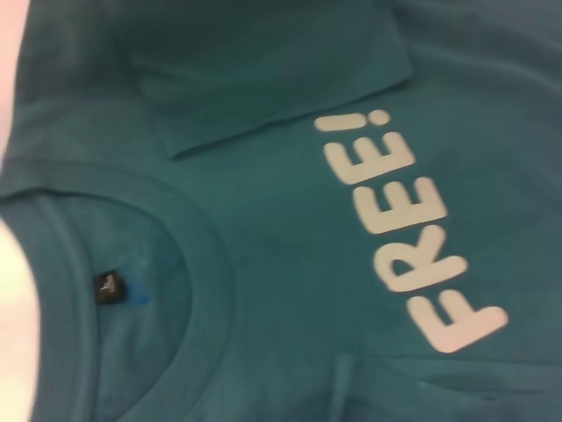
[request] is the small dark tag near <110, 290> thinner than 3 cm across
[reply] yes
